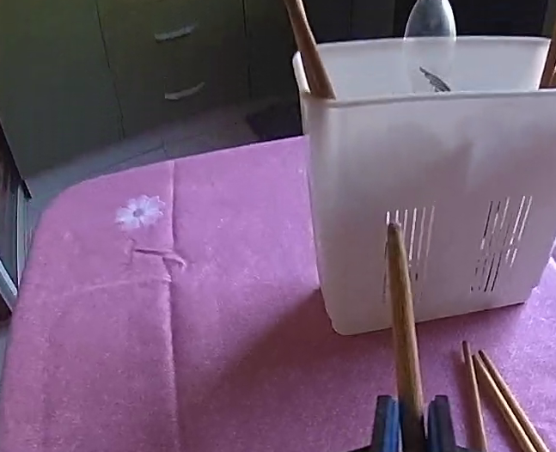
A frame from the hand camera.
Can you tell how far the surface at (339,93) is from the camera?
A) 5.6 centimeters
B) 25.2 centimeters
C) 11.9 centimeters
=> B)
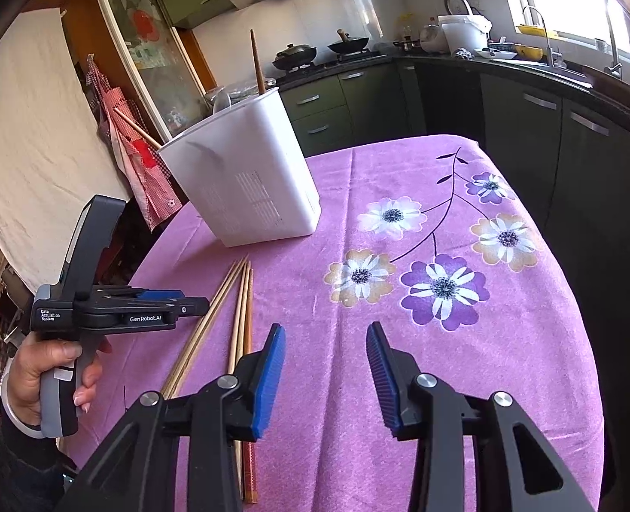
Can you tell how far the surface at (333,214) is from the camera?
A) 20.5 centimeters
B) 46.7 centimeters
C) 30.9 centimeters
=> C)
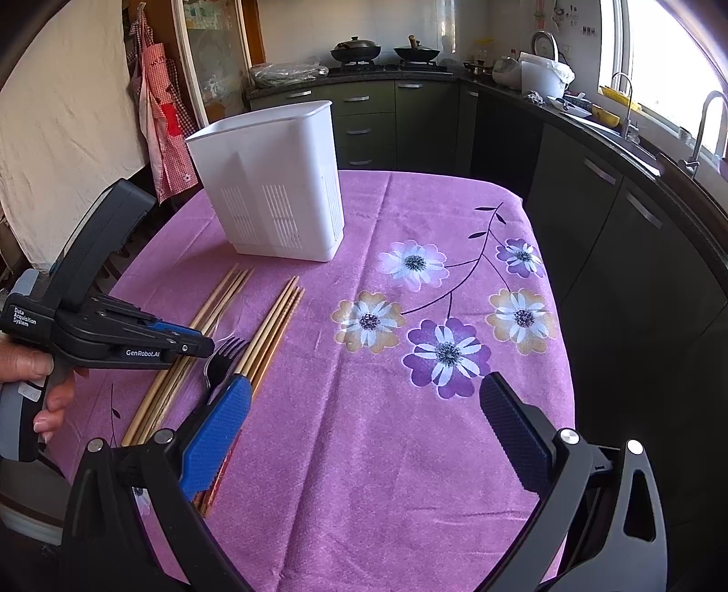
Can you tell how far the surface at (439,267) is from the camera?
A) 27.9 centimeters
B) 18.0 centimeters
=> A)
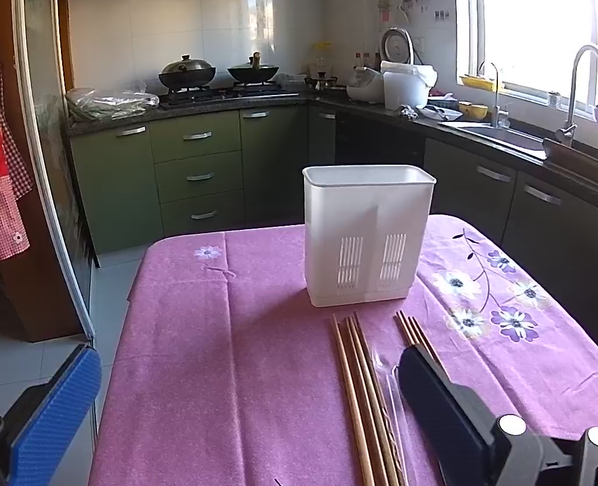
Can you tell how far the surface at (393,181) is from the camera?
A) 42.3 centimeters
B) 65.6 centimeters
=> A)
